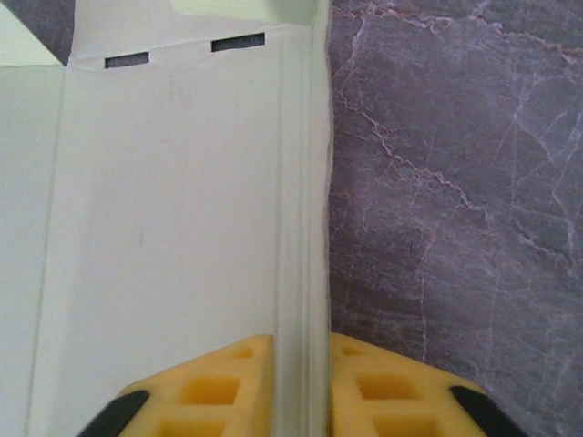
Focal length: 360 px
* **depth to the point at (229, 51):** 12.3 cm
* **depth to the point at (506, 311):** 9.6 cm
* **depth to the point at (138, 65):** 13.1 cm
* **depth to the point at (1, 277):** 12.7 cm
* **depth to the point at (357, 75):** 11.5 cm
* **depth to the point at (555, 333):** 9.3 cm
